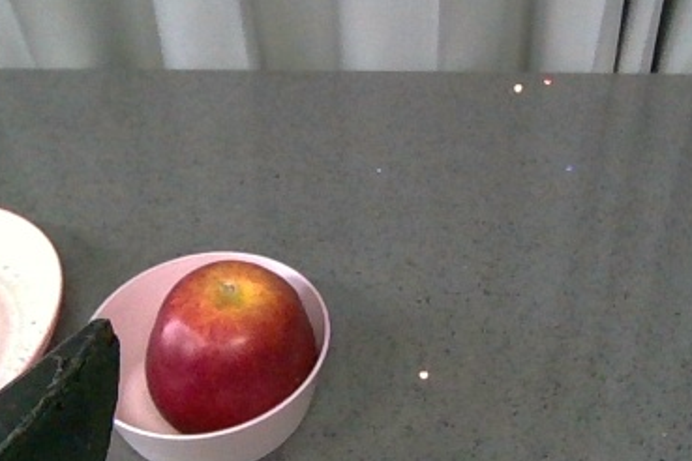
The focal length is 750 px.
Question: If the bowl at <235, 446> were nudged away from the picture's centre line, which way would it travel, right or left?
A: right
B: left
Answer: B

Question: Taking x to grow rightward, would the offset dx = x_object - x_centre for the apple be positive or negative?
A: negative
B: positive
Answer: A

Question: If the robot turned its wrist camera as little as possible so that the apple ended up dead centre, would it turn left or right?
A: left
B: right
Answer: A

